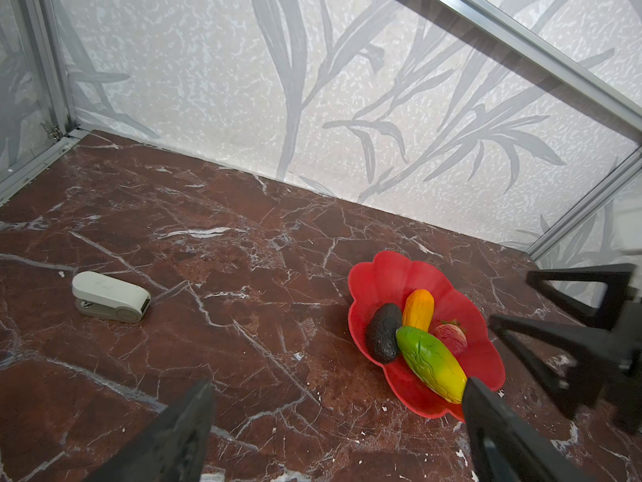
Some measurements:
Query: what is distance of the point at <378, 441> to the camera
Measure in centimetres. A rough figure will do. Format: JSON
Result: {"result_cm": 31}
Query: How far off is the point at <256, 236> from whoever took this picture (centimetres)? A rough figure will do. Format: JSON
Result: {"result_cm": 46}
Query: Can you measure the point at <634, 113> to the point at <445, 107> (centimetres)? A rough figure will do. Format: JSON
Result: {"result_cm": 41}
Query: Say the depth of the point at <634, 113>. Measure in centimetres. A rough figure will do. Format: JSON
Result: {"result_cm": 53}
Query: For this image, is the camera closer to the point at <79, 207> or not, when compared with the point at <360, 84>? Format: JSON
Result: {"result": true}
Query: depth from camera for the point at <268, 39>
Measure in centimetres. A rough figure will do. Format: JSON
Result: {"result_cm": 46}
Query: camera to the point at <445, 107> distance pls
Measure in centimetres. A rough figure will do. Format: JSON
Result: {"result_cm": 55}
